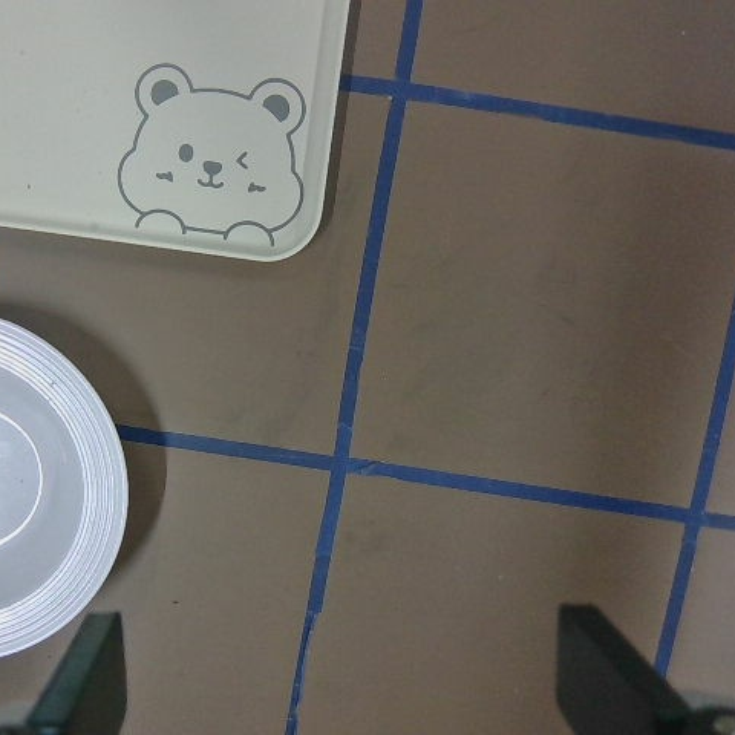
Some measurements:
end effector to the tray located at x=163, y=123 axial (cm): 29.7
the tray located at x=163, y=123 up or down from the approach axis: up
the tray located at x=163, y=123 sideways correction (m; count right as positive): -0.089
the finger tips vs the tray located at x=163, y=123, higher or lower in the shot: lower
